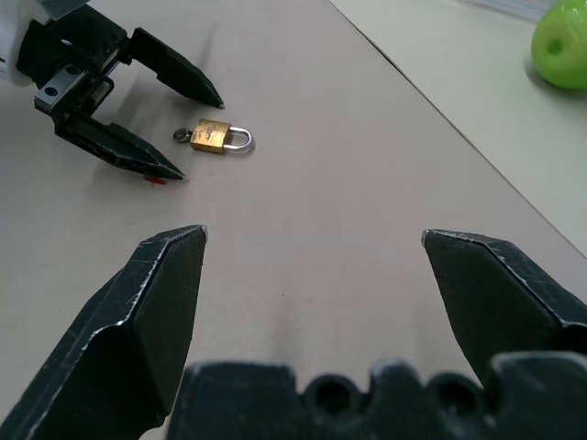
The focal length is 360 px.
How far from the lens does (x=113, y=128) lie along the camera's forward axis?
0.21 metres

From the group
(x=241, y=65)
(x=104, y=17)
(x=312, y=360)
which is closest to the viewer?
(x=312, y=360)

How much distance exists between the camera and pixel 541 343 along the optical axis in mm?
60

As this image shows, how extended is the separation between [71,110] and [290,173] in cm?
13.6

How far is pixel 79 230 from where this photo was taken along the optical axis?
0.699 feet

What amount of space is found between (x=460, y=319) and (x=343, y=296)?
0.12m

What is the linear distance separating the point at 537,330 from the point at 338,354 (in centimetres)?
13.2

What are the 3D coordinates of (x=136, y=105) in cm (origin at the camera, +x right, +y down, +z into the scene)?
(-11.5, -8.4, 26.7)

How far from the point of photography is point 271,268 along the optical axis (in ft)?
0.68

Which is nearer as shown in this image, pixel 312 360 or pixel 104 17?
pixel 312 360

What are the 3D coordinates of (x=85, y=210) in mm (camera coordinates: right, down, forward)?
(-126, -5, 220)

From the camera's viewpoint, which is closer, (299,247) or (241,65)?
(299,247)

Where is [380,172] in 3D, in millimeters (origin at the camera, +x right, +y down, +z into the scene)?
(62, -31, 250)

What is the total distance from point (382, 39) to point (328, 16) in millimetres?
59

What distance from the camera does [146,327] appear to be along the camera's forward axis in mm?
61

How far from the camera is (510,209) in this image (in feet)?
0.79

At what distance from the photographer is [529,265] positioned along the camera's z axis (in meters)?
0.07

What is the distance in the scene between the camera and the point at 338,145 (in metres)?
0.26

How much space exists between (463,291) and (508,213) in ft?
0.61

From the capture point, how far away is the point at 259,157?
25.0 cm

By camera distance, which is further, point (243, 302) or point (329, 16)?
point (329, 16)

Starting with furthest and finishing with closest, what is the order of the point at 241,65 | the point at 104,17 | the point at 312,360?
the point at 241,65 → the point at 104,17 → the point at 312,360
